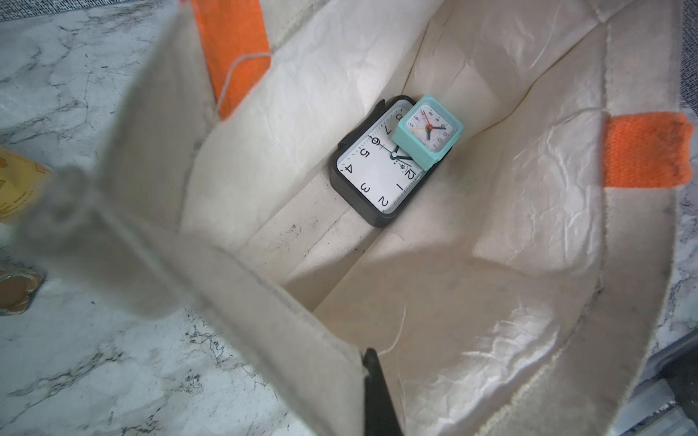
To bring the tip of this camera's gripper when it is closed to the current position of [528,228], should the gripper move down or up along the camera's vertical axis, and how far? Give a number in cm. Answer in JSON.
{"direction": "up", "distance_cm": 4.6}

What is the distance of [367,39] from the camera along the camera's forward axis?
178 mm

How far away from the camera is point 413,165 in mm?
291

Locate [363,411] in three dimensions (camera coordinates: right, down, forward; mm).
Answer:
(2, 47, 65)

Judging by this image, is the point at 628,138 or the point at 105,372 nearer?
the point at 628,138

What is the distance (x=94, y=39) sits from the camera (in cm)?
34.9

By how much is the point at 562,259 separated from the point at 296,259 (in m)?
0.243

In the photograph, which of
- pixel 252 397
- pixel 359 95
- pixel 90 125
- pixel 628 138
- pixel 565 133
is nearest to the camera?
pixel 628 138

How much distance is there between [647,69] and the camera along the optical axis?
145 millimetres

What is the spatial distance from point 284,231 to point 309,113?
146 mm

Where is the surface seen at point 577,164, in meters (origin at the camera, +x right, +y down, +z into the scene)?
(0.152, -0.038, 0.168)

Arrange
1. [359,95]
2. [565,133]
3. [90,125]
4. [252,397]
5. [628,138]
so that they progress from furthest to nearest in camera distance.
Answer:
[90,125], [252,397], [359,95], [565,133], [628,138]

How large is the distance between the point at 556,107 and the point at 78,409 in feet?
1.624

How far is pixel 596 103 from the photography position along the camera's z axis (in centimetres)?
16.3

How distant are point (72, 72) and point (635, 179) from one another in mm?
608

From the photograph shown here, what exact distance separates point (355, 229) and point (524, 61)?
8.61 inches

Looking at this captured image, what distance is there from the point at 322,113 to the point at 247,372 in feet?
0.846

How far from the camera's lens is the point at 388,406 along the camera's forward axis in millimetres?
67

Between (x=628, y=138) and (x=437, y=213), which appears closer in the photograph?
(x=628, y=138)

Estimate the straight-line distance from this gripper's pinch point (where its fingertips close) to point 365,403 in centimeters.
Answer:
2.8

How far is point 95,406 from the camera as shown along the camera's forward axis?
0.242 m

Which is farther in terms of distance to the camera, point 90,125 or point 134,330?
point 90,125

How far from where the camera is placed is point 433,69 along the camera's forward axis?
28.5cm

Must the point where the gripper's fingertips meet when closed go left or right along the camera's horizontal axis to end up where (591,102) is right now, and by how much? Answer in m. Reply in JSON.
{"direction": "right", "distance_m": 0.158}

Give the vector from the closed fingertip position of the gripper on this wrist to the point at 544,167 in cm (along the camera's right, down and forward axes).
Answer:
(14.0, -8.9, 8.9)

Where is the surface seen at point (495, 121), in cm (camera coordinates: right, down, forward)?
(15.4, -10.5, 27.2)

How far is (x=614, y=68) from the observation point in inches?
6.14
